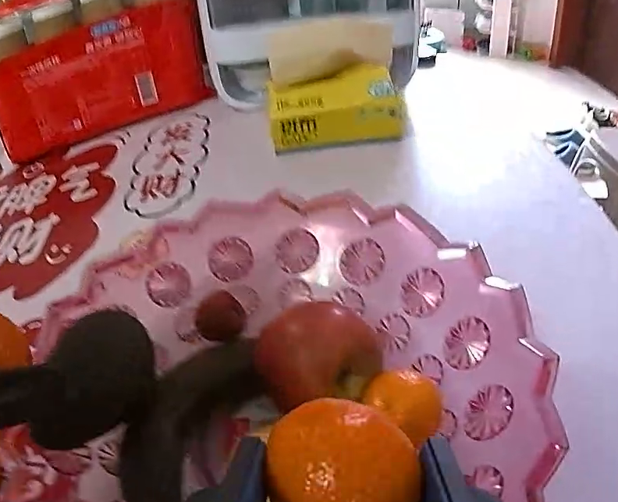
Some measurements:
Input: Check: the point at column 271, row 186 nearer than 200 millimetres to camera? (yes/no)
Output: No
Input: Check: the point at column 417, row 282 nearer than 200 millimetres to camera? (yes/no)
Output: No
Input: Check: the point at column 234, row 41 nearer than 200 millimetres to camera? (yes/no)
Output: No
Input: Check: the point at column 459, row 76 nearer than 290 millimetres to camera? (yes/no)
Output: No
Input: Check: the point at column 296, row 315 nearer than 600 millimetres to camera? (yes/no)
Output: Yes
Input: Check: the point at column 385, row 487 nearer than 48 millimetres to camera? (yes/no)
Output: No
